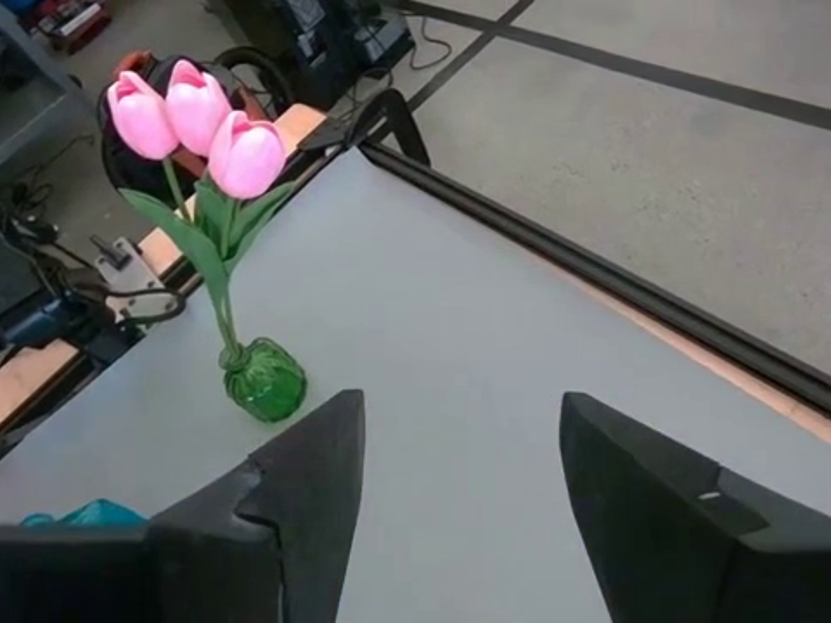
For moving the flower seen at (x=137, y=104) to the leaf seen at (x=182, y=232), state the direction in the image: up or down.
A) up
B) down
B
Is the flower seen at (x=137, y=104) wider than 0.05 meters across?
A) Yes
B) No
B
